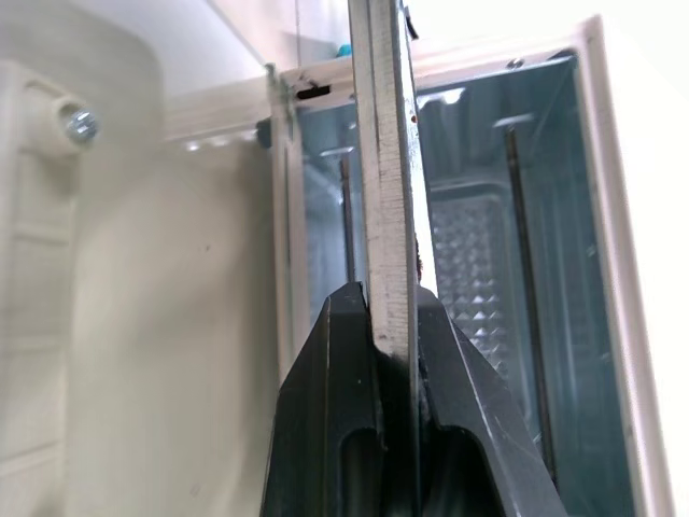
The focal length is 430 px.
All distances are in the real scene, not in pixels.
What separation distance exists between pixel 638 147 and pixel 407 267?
0.19 metres

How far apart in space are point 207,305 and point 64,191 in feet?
0.33

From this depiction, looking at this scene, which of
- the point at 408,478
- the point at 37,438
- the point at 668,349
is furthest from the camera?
the point at 668,349

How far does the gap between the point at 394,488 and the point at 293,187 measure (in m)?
0.20

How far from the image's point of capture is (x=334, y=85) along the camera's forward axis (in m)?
0.24

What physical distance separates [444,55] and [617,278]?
0.475ft

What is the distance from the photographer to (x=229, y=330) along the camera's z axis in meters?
0.25

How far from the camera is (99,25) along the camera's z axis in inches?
7.15

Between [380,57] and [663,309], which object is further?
[663,309]

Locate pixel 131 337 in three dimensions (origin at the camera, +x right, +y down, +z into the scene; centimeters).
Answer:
(-8.7, 3.4, 17.8)

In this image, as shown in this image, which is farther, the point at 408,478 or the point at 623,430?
the point at 623,430

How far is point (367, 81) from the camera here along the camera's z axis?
6.5 centimetres

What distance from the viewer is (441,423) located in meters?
0.06

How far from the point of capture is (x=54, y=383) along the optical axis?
14.1 cm

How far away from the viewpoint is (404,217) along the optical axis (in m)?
0.06

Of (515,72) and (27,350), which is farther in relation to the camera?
(515,72)

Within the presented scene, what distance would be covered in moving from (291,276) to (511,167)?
0.20m

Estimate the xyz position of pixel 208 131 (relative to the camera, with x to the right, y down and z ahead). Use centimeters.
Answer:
(-8.0, -7.8, 26.2)

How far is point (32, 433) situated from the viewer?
0.13 meters

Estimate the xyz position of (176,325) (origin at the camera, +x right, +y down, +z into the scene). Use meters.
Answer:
(-0.079, 0.033, 0.208)

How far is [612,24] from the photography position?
0.640ft

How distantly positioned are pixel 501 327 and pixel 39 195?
0.33 meters

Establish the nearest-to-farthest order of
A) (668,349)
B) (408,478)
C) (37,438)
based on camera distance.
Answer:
(408,478) → (37,438) → (668,349)
